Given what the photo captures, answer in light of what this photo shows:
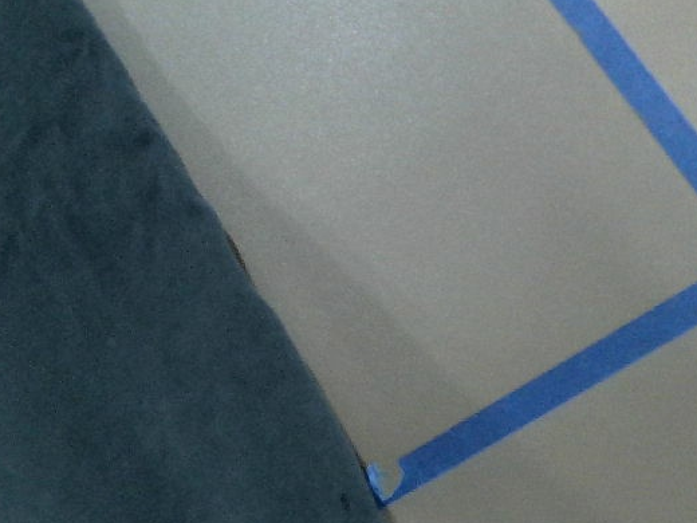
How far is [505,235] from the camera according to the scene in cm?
19.0

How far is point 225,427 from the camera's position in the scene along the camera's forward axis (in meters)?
0.189

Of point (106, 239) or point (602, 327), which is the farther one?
point (106, 239)

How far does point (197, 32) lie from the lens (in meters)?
0.218

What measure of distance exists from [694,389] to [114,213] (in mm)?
187

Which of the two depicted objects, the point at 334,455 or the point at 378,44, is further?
the point at 378,44

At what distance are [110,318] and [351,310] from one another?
0.081m

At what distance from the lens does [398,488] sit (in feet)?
0.610

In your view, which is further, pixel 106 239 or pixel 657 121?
pixel 106 239

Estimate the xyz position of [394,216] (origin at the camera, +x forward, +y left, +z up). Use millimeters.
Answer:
(197, -15, 14)

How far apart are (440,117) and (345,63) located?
0.121 feet

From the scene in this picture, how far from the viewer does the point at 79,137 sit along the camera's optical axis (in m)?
0.218

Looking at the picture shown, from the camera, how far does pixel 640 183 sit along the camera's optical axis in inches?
7.26

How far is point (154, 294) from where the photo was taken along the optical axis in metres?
0.203

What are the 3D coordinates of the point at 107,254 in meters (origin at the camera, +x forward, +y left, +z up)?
(0.209, 0.082, 0.003)

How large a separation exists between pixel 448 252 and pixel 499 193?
0.024 m

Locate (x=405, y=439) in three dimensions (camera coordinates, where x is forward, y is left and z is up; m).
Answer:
(0.187, -0.017, -0.054)

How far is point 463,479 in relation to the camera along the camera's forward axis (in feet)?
0.600

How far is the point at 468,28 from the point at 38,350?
178 mm

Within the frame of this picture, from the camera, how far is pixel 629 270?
18.2 centimetres

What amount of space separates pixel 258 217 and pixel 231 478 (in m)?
0.082
